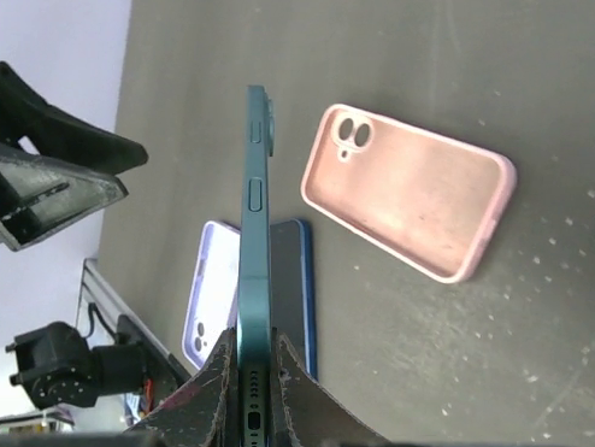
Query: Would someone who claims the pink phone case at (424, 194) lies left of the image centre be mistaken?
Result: yes
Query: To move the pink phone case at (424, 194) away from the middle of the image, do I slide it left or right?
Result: right
